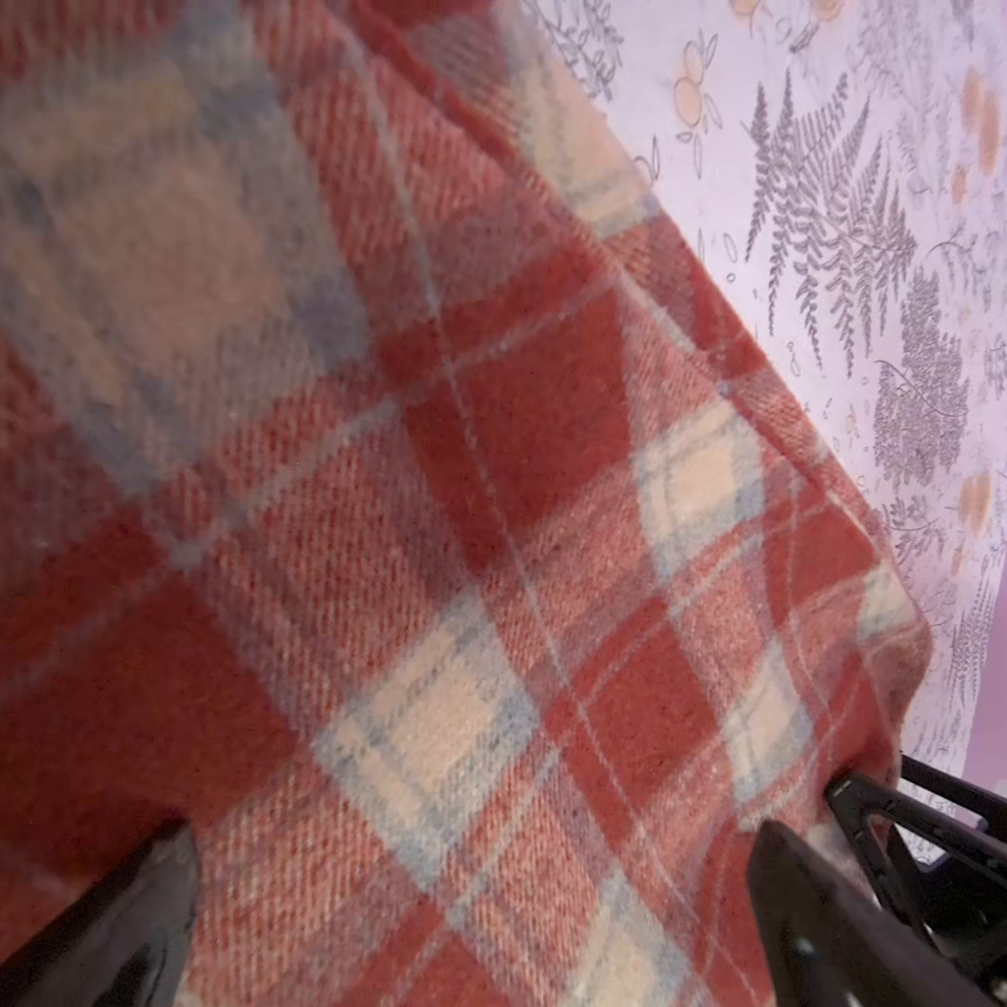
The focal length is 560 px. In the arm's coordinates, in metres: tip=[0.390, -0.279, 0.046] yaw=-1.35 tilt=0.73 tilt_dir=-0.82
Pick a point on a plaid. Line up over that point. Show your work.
Plaid: pixel (267, 470)
Where the gripper would land: (400, 789)
Gap right in the image ≈ -0.023 m
Gap up in the image ≈ 0.059 m
Image right, in the arm's axes = (cos(yaw), sin(yaw)) = (cos(-1.35), sin(-1.35)) = (0.219, -0.976)
Image up, in the arm's axes = (-sin(yaw), cos(yaw)) = (0.976, 0.219)
Move = gap right * image right + gap up * image up = -0.023 * (0.219, -0.976) + 0.059 * (0.976, 0.219) = (0.053, 0.035) m
Target = tip + move = (0.390, -0.279) + (0.053, 0.035) = (0.443, -0.244) m
Length of the move = sqrt(0.053^2 + 0.035^2) = 0.064 m
Lined up to begin with (within 0.02 m)? 0.064 >= 0.02, so no
